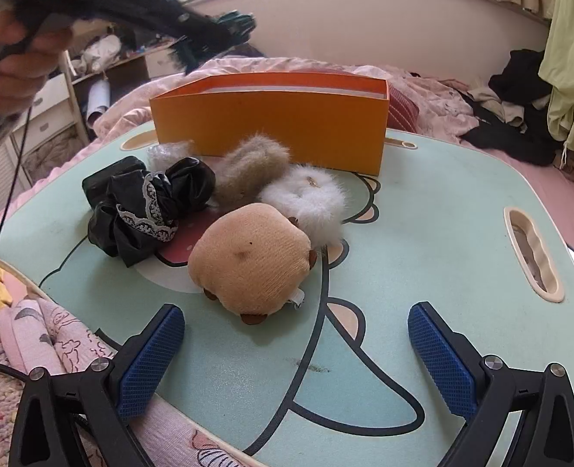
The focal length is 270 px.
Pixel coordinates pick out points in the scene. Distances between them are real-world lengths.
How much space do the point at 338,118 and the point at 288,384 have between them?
0.181 meters

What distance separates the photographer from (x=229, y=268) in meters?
0.108

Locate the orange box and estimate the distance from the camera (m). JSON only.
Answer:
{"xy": [270, 126], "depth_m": 0.212}

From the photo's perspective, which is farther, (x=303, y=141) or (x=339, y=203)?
(x=303, y=141)

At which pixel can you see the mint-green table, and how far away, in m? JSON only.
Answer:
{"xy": [425, 238], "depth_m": 0.161}

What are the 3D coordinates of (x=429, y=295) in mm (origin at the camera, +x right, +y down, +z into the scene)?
(76, 34, 126)

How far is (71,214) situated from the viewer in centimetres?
18.8

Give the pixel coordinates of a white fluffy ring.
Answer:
(309,199)

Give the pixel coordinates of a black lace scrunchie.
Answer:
[144,203]

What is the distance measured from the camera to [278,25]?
3.566ft

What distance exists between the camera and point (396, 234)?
0.538ft

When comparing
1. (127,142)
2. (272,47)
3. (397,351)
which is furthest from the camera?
(272,47)

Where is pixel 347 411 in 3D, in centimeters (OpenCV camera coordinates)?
(2.3, 6.9, 8.6)

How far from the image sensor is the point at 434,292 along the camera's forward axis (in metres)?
0.128

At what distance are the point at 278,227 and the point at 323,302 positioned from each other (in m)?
0.043

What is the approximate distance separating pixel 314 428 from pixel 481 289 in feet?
0.401

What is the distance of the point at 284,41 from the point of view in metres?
1.132

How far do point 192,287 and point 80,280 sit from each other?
3.25 inches

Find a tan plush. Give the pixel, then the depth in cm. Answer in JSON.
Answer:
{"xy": [252, 257], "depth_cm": 10.7}

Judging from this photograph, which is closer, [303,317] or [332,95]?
[303,317]

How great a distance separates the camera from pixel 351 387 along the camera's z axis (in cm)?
9.3

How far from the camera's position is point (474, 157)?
0.877ft

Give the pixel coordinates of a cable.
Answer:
(3, 217)
